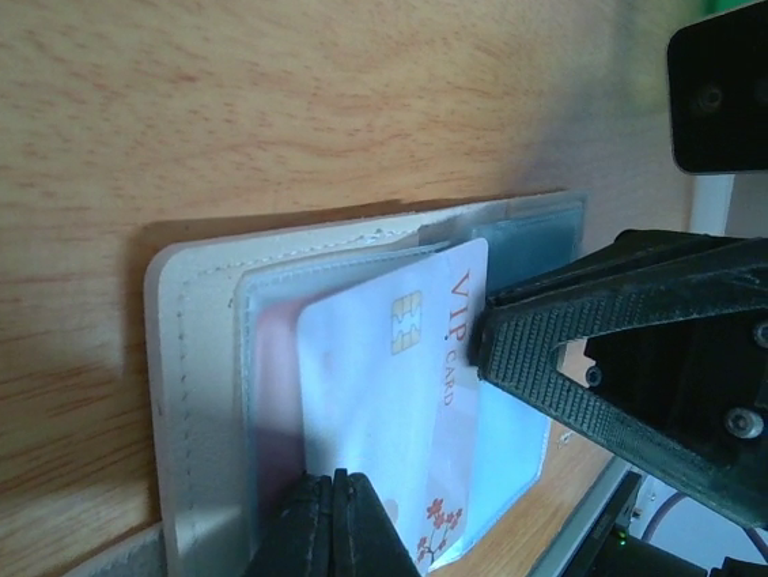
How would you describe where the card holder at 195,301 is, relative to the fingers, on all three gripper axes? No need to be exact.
Left by 2 centimetres, then up by 4 centimetres, then back by 1 centimetre.

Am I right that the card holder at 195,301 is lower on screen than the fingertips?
No.

